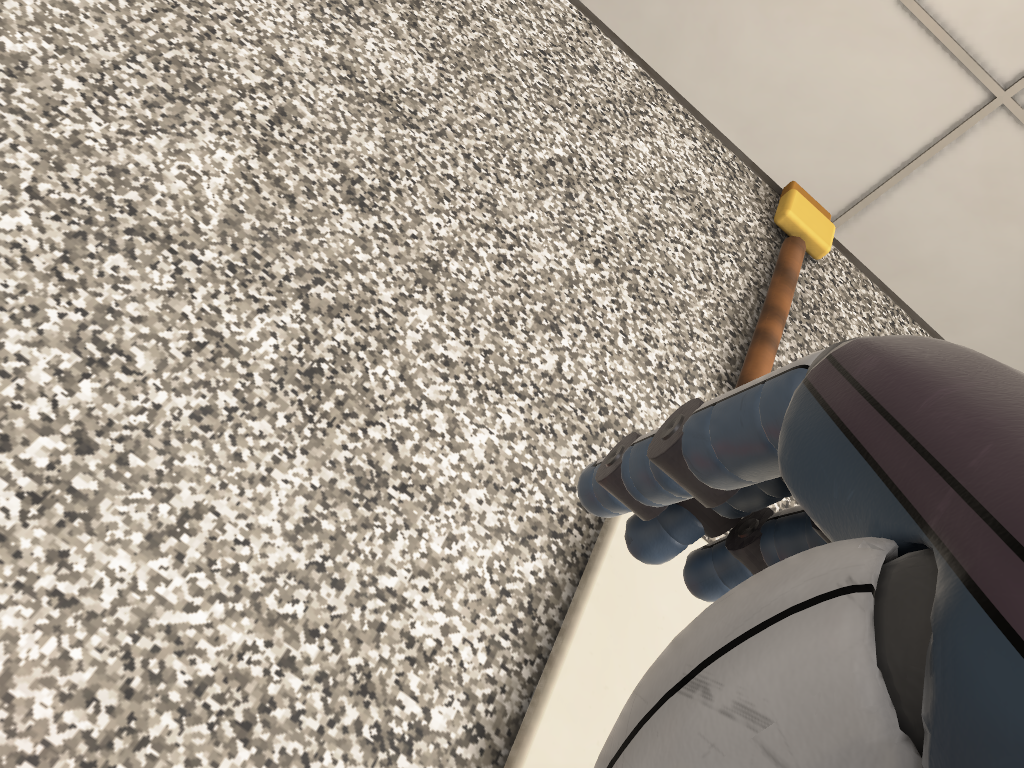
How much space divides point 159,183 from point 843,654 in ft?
1.50

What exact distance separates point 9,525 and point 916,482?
0.35 m

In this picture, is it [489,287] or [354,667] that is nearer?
[354,667]

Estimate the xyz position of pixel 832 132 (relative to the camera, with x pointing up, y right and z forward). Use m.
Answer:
(0.396, 0.505, 1.434)

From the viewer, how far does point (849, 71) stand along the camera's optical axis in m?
1.37

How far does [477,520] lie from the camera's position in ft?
1.53

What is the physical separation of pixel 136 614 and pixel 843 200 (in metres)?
1.39

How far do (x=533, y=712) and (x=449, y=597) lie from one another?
6.5 centimetres

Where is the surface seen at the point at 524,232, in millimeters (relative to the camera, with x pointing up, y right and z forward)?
(100, 8, 600)

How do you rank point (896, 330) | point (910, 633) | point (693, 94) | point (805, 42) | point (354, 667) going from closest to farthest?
point (910, 633) → point (354, 667) → point (896, 330) → point (805, 42) → point (693, 94)

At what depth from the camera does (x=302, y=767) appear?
0.36 m

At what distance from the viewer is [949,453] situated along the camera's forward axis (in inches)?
3.11

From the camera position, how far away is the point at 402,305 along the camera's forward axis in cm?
51.0

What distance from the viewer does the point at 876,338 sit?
109 mm

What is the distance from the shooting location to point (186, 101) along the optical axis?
0.50m

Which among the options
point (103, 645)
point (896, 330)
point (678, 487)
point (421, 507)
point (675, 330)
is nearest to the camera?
point (678, 487)

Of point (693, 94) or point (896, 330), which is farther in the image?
point (693, 94)

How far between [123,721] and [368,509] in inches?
5.51

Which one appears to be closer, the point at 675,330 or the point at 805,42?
the point at 675,330

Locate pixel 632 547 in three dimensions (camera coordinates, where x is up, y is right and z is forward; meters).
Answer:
(-0.033, 0.024, 0.184)

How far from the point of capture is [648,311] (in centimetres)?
63.2

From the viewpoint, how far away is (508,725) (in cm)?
42.0

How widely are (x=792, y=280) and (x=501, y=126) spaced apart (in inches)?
10.29
